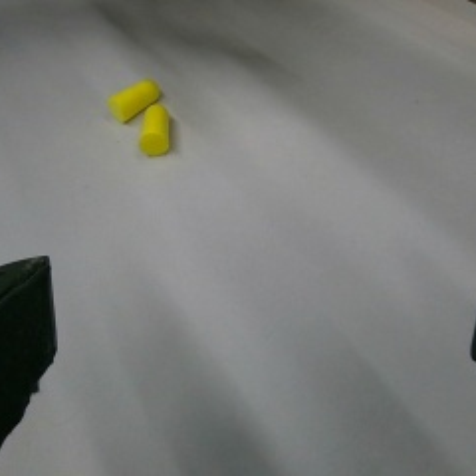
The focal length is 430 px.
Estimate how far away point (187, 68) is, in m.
0.219
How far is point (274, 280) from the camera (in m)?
0.145
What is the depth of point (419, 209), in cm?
15.4
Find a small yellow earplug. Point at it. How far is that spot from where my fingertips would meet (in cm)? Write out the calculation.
Where the fingertips would meet: pixel (253, 263), depth ≈ 11.2 cm
Small yellow earplug: pixel (127, 102), depth ≈ 19.5 cm
Ahead = object depth − fingertip depth = 19.5 − 11.2 = 8.3 cm
Right of the fingertips ≈ -5.0 cm
Down from the fingertips ≈ -6.8 cm
Total distance = √(ahead² + right² + down²) = √(8.3² + (-5.0)² + (-6.8)²) = 11.8 cm
